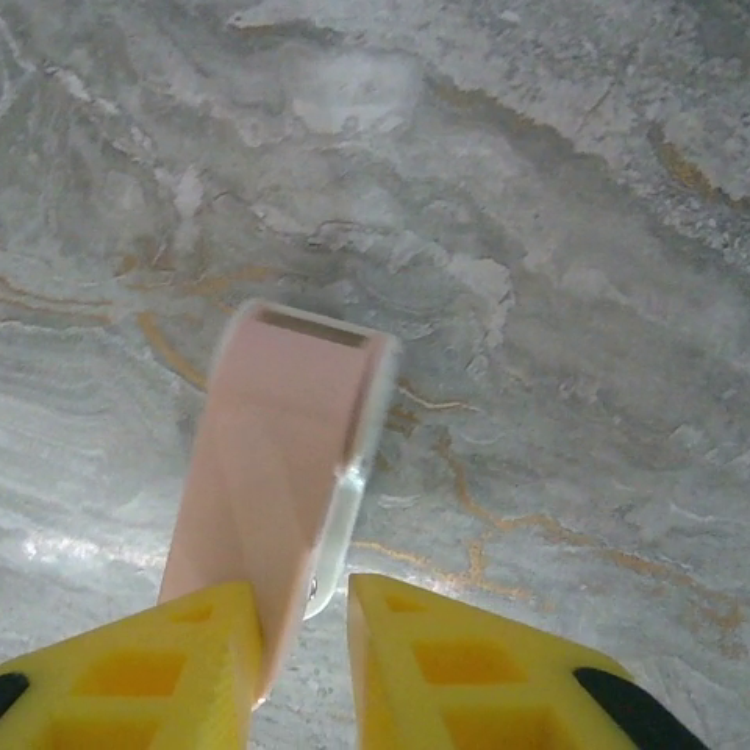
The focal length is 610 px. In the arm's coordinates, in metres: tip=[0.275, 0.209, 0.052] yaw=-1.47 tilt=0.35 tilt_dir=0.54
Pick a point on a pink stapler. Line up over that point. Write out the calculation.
Pink stapler: pixel (283, 453)
Going straight down, the gripper lands at: (299, 606)
Gap right in the image ≈ -0.002 m
Gap up in the image ≈ 0.024 m
Image right, in the arm's axes = (cos(yaw), sin(yaw)) = (cos(-1.47), sin(-1.47)) = (0.101, -0.995)
Image up, in the arm's axes = (-sin(yaw), cos(yaw)) = (0.995, 0.101)
Move = gap right × image right + gap up × image up = -0.002 × (0.101, -0.995) + 0.024 × (0.995, 0.101) = (0.024, 0.004) m
Goal = tip + move = (0.275, 0.209) + (0.024, 0.004) = (0.299, 0.213) m
Length of the move = √(0.024² + 0.004²) = 0.024 m
Lined up already (within 0.02 m)? 0.024 ≥ 0.02, so no
